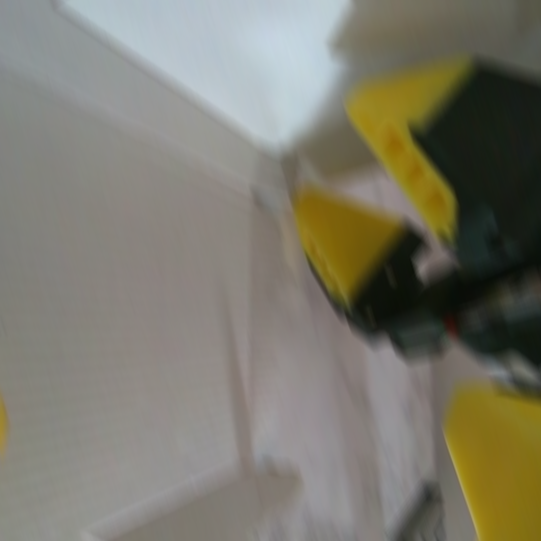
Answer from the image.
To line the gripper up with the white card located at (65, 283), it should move 4.6 cm to the left and 0.6 cm up.
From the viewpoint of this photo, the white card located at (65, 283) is 12.8 cm away.
